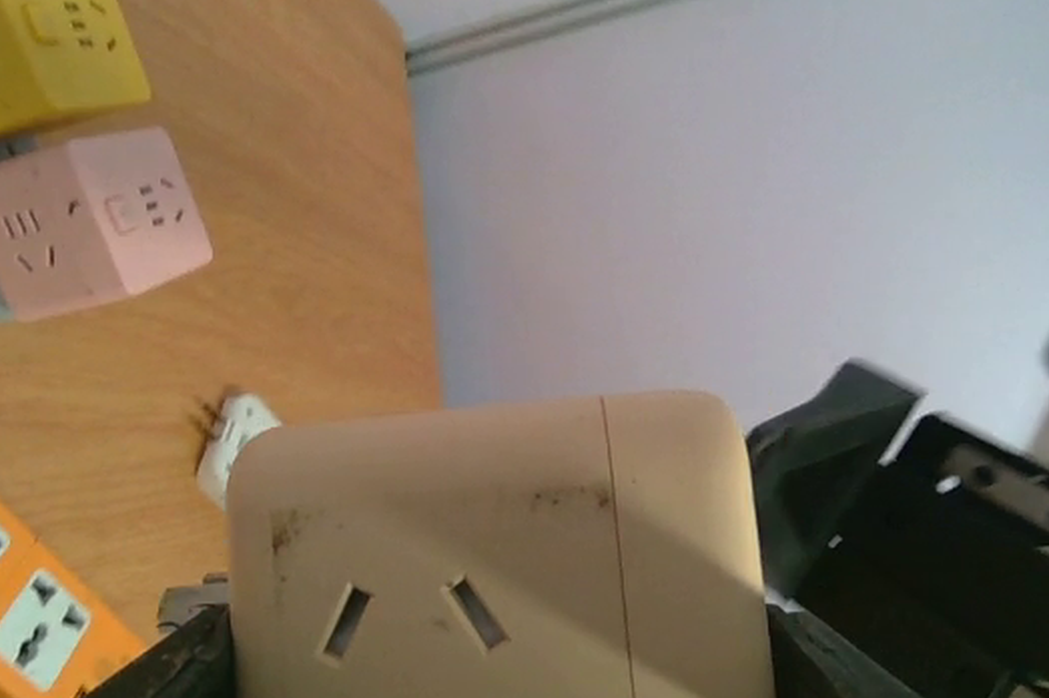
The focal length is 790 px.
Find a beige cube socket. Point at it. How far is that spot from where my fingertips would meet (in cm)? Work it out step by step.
Where the fingertips would meet: pixel (510, 651), depth: about 9.5 cm
Beige cube socket: pixel (512, 640), depth: about 8.1 cm
Forward = object depth - fingertip depth = 8.1 - 9.5 = -1.4 cm
Right of the fingertips: about 0.0 cm
Down from the fingertips: about -0.6 cm
Straight-line distance = sqrt(forward^2 + right^2 + down^2) = sqrt((-1.4)^2 + 0.0^2 + (-0.6)^2) = 1.5 cm
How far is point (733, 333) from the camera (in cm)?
77.6
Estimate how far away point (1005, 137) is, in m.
0.719
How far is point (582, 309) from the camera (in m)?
0.824
